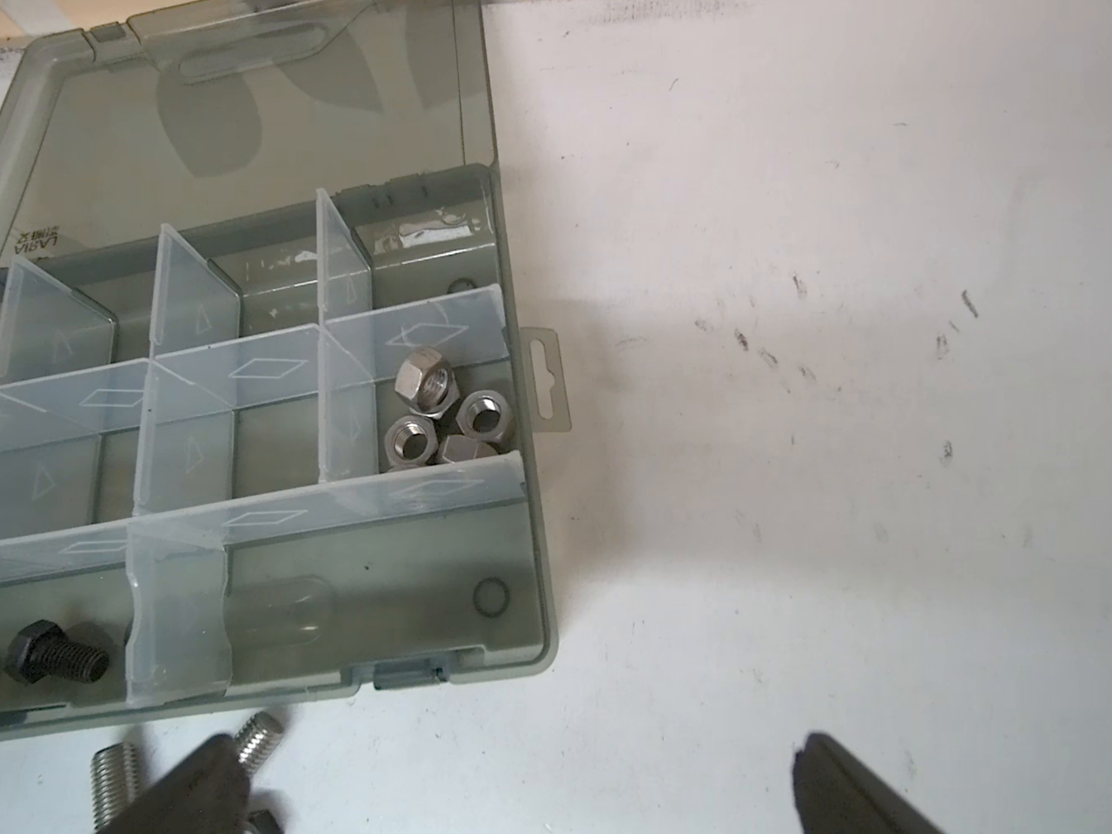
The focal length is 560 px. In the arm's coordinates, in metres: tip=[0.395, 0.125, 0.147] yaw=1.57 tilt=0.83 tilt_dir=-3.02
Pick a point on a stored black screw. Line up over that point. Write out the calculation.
Stored black screw: at (54, 651)
Where the gripper would land: (555, 724)
Gap right in the image ≈ -0.221 m
Gap up in the image ≈ 0.025 m
Image right, in the arm's axes = (cos(yaw), sin(yaw)) = (cos(1.57), sin(1.57)) = (0.001, 1.000)
Image up, in the arm's axes = (-sin(yaw), cos(yaw)) = (-1.000, 0.001)
Move = gap right · image right + gap up · image up = -0.221 · (0.001, 1.000) + 0.025 · (-1.000, 0.001) = (-0.025, -0.221) m
Goal = tip + move = (0.395, 0.125) + (-0.025, -0.221) = (0.370, -0.096) m
Length of the move = √((-0.025)² + (-0.221)²) = 0.222 m
Lined up already (within 0.02 m)? 0.222 ≥ 0.02, so no
